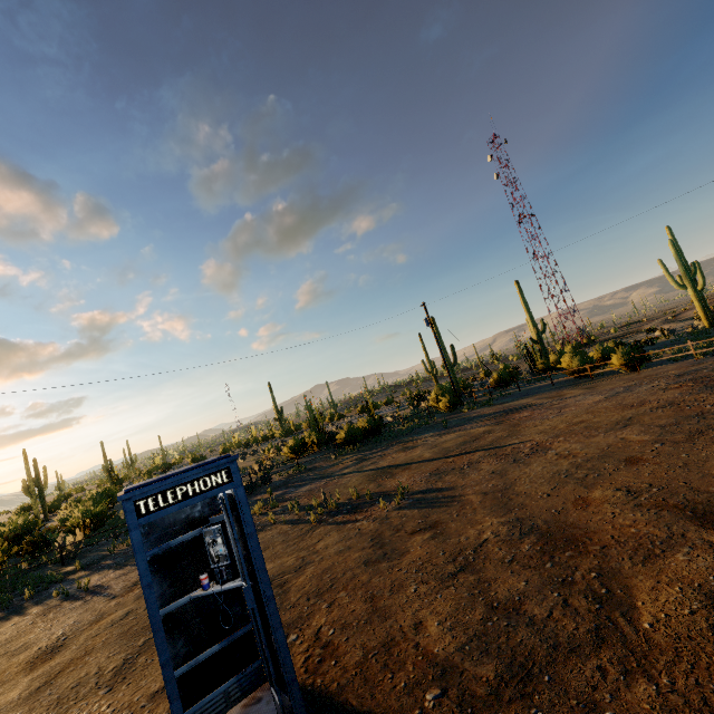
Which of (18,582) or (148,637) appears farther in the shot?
(18,582)

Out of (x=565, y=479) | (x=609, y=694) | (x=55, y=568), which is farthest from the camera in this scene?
(x=55, y=568)

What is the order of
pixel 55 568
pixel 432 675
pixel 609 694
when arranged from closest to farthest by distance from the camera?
pixel 609 694 < pixel 432 675 < pixel 55 568

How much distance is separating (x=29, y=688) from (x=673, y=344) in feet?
123

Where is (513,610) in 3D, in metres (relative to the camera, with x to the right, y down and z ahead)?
(1.81, 2.93, 4.12)

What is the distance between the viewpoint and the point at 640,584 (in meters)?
3.93

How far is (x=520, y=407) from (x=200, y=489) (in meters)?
18.4

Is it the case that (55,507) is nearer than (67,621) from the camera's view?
No

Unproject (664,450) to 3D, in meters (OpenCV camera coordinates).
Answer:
(6.18, 1.87, 7.18)

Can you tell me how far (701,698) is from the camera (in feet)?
8.63

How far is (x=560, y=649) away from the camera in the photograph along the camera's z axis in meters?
3.42

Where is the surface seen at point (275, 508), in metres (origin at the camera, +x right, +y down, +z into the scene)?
(-2.99, 5.52, 13.04)

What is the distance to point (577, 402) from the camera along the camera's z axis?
49.8 ft

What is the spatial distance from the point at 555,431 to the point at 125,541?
16485 millimetres

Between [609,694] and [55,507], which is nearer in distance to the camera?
[609,694]

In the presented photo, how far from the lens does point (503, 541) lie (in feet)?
18.9

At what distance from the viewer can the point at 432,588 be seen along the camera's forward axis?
504cm

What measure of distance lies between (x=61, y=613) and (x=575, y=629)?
1146cm

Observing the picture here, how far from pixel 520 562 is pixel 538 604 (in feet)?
3.24

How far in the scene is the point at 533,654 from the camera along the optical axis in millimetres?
3463

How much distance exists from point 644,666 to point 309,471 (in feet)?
56.8

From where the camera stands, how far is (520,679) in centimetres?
324

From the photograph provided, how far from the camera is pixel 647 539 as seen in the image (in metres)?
4.62
